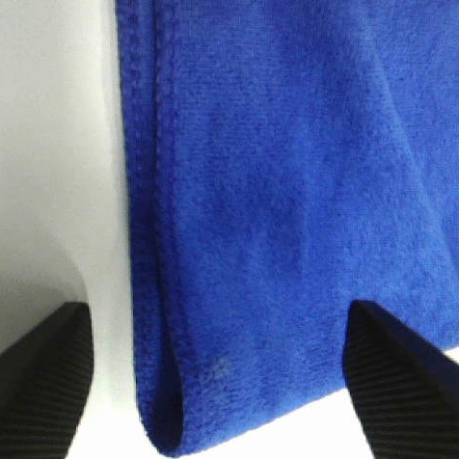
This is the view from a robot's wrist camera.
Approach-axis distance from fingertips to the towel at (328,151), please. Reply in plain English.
Approximately 2 inches.
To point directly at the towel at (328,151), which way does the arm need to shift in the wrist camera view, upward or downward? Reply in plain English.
It's up.
